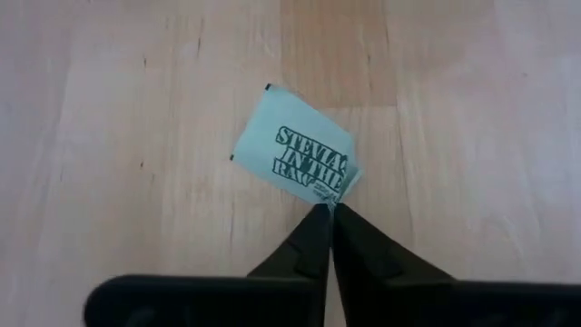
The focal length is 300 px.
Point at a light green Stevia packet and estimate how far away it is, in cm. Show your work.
Position in the image: (292, 152)
Opposite edges: (249, 120), (357, 178)
Apparent size = sqrt((357 - 249)**2 + (178 - 120)**2) = 123 px
Physical size ~ 4.5 cm
Depth = focal length * physical size / apparent size = 300 * 4.5 / 123 = 11.0 cm
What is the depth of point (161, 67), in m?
0.12
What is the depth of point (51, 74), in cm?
11.7
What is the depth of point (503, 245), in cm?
10.1
